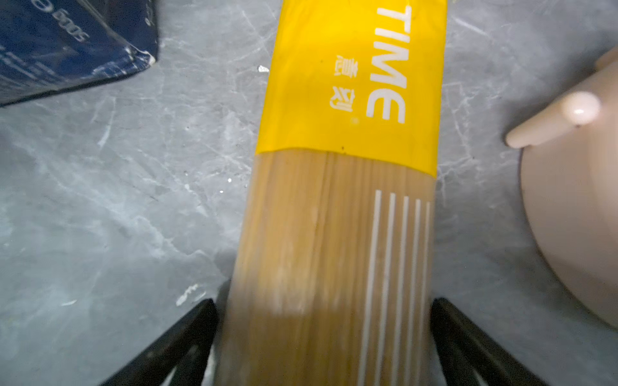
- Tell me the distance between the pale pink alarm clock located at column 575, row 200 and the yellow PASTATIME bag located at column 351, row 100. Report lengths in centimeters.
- 9.1 centimeters
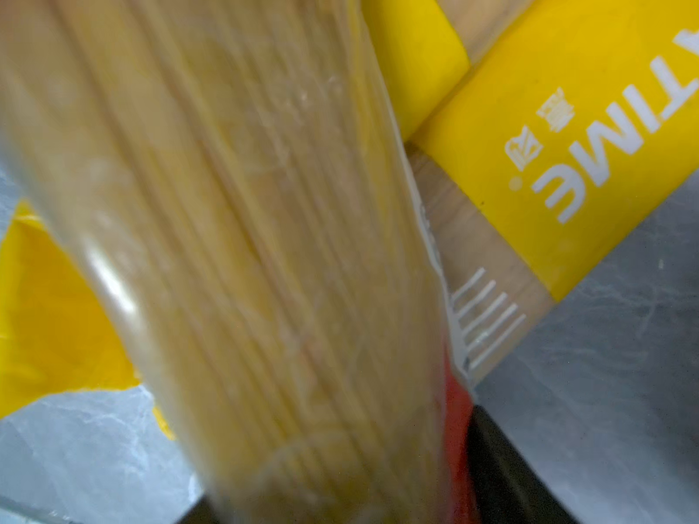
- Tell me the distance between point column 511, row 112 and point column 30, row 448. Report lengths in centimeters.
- 23.7 centimeters
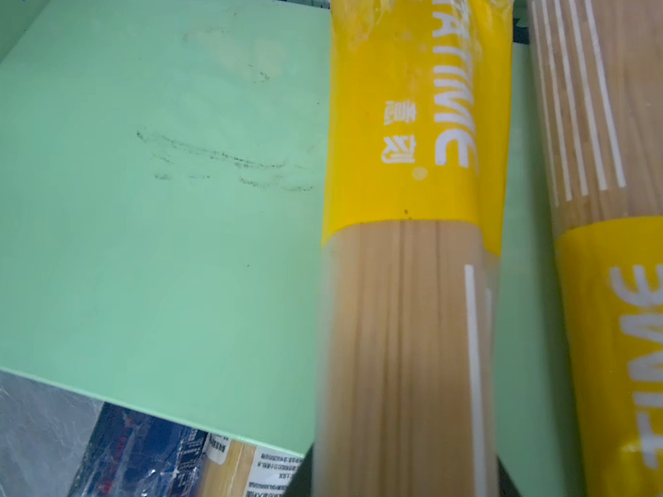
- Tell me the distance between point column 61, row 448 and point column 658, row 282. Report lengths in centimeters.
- 54.2 centimeters
